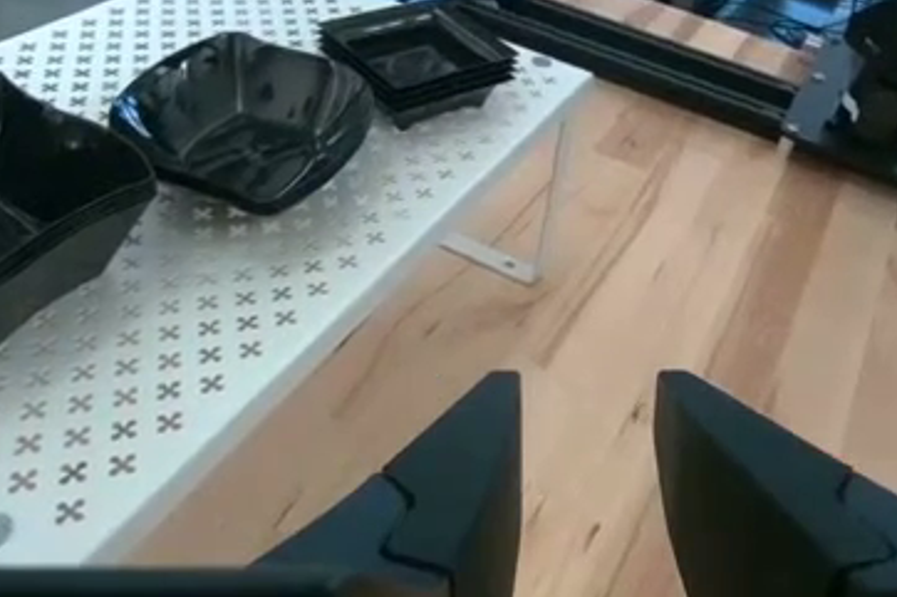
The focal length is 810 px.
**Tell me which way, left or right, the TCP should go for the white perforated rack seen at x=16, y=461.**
left

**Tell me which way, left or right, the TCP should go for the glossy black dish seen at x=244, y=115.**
left

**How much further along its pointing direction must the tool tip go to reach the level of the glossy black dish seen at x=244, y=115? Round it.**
22 cm

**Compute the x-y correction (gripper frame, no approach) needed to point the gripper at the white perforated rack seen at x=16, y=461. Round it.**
left 14 cm, down 6 cm

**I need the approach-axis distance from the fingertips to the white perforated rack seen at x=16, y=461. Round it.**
7 cm

